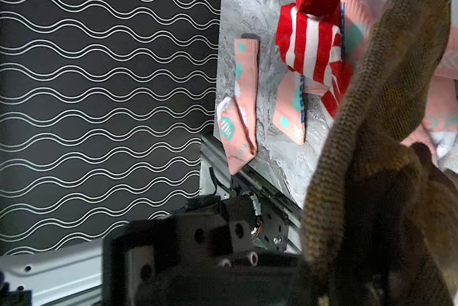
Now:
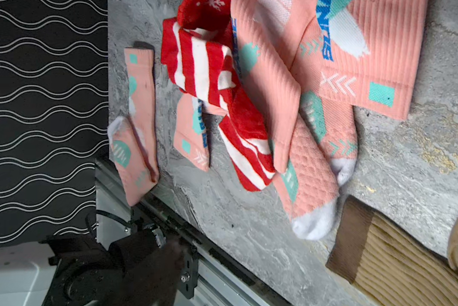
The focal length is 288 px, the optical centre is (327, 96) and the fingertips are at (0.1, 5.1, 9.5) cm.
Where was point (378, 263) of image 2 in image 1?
out of view
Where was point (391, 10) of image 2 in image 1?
out of view
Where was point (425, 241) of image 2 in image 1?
out of view
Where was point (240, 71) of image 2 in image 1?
[345, 49]
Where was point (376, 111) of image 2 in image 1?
out of view
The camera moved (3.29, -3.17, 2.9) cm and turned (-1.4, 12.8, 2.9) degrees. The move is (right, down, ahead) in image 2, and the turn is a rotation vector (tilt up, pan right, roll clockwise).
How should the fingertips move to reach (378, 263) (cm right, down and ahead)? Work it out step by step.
In image 1: out of view, so can't triangulate
Depth by eye ≈ 24.2 cm
Right of the camera ≈ 4.3 cm
Down from the camera ≈ 13.1 cm
Offset = (right, down, depth) − fingertips = (4.3, 13.1, 24.2) − (0.1, 5.1, 9.5) = (4.2, 8.0, 14.7) cm
Between the fingers? no
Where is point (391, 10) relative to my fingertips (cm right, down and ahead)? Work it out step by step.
In image 1: out of view, so can't triangulate
Depth by eye ≈ 21.0 cm
Right of the camera ≈ 4.7 cm
Down from the camera ≈ -5.9 cm
Offset = (right, down, depth) − fingertips = (4.7, -5.9, 21.0) − (0.1, 5.1, 9.5) = (4.6, -11.0, 11.5) cm
Between the fingers? no
